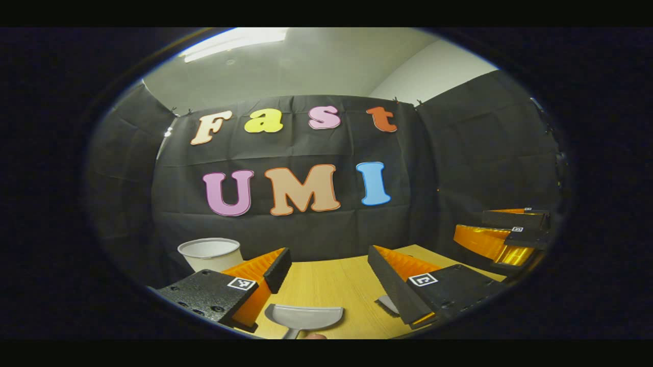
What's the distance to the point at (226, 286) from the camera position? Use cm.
5.0 cm or so.
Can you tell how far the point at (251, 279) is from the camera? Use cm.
Looks like 6.8 cm.
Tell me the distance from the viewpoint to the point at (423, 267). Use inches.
I'd say 2.8 in.
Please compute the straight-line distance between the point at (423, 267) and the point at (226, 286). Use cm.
Around 10.3 cm.
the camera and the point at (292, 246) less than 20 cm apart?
no
